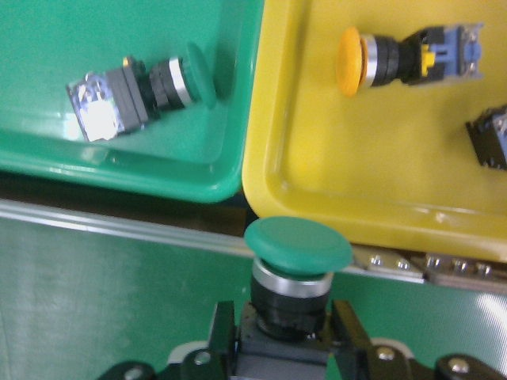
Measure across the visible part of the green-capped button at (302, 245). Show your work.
Physical span ≈ 3.8 cm
Edge pixels: (248, 245), (350, 245)
Apparent span = 350 − 248 = 102 px
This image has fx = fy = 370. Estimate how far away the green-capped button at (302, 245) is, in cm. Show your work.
Distance = focal length × physical span / apparent span = 370 × 3.8 / 102 = 13.8 cm
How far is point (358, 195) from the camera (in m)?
0.248
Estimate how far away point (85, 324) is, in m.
0.187
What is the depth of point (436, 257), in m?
0.200
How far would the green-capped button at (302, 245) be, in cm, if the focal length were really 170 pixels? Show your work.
Distance = focal length × physical span / apparent span = 170 × 3.8 / 102 = 6.3 cm
